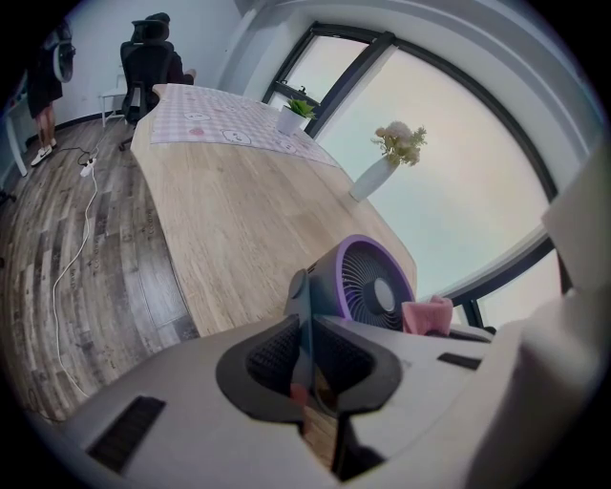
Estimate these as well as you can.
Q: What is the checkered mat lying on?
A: The checkered mat is lying on the wooden table.
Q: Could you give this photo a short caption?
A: A gripper reaches over a wooden table by the windows of a bright room.
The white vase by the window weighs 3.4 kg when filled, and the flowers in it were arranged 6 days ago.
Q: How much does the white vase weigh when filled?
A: The white vase weighs 3.4 kg when filled.
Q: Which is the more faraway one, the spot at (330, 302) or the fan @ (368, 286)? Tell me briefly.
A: The fan @ (368, 286) is the more distant one.
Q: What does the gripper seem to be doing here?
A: The gripper seems to be reaching toward or handling a small round fan with a purple rim.
